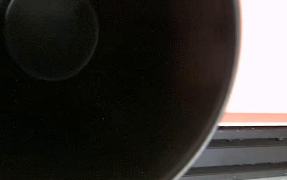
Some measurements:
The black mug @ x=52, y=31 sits 13.2 centimetres from the camera.
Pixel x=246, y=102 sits 24.5 centimetres from the camera.
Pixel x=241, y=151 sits 26.7 centimetres from the camera.
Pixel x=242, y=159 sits 27.5 centimetres from the camera.
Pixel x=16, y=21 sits 12.2 centimetres from the camera.
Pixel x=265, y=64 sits 23.7 centimetres from the camera.
